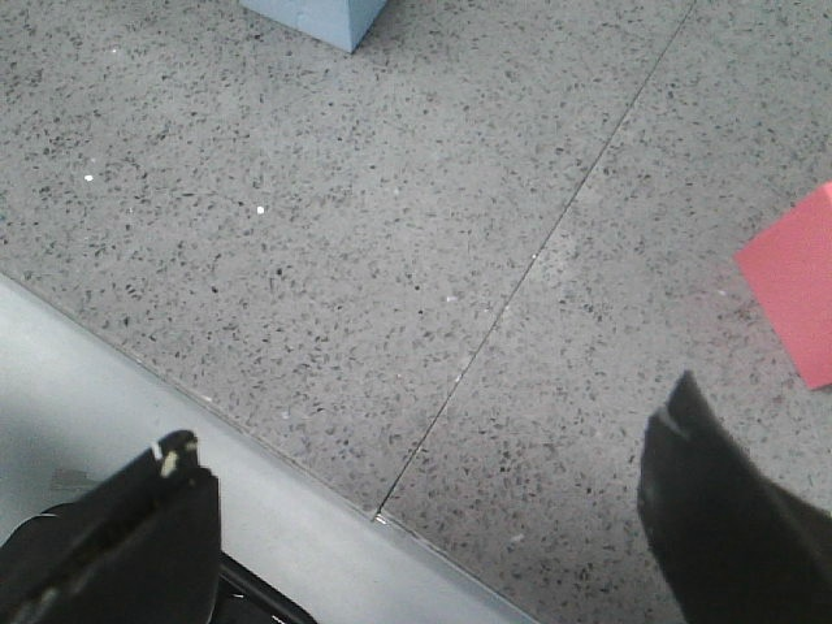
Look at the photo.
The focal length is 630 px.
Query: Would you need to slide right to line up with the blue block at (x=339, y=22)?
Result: no
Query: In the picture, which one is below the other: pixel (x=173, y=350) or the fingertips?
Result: In the picture, the fingertips are below pixel (x=173, y=350).
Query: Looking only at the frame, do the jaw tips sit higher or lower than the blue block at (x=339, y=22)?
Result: The jaw tips are lower in the frame.
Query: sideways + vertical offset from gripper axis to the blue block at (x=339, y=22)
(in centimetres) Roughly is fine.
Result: Move 3cm to the left and 9cm up.
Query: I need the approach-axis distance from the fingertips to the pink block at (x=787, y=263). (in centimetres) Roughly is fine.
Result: 13cm more.
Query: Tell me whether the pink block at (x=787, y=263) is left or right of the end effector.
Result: My answer: right.
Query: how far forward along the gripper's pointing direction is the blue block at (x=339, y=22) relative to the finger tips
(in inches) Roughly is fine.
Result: 8in from the fingertips.
